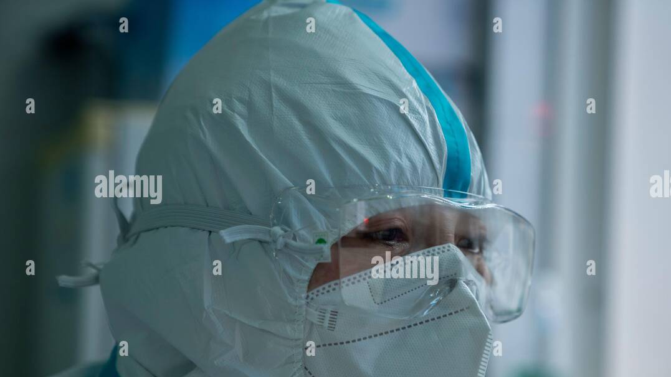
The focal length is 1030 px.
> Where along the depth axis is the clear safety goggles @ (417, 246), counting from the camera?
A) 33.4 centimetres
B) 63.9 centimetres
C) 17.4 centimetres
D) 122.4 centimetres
B
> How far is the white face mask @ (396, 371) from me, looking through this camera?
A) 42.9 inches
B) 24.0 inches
B
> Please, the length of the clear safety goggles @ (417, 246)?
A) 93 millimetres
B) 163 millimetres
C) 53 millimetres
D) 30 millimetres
B
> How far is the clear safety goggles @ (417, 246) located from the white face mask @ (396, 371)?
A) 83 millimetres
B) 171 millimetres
A
